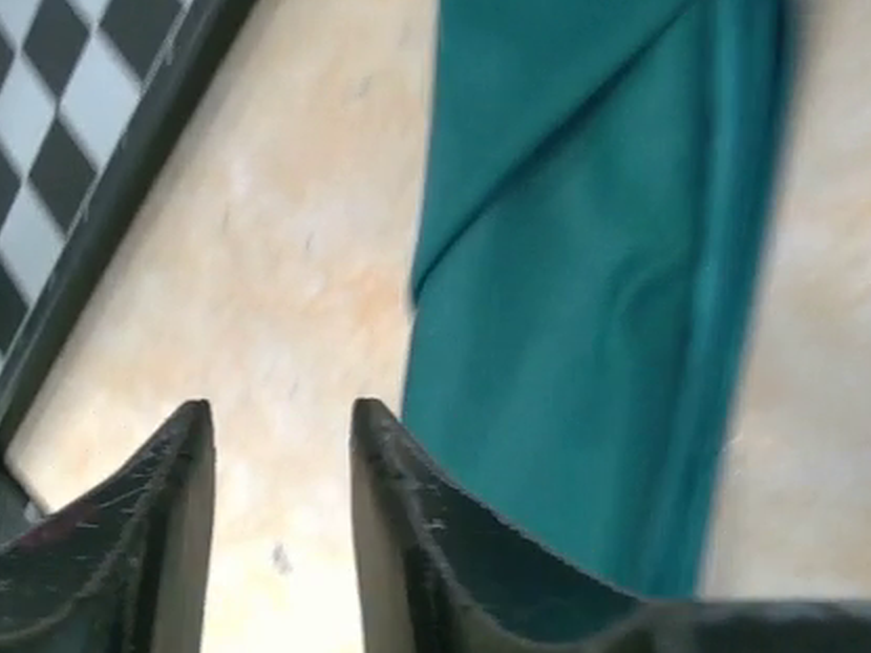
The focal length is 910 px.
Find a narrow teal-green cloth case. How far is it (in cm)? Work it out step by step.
Position in the image: (611, 51)
Edge pixels: (428, 159), (768, 194)
Apparent span = √((768 - 428)² + (194 - 159)²) = 342 px
Actual span ≈ 8.2 cm
Depth = focal length × actual span / apparent span = 910 × 8.2 / 342 = 21.8 cm
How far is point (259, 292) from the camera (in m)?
0.305
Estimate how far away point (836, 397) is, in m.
0.192
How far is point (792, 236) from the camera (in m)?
0.196
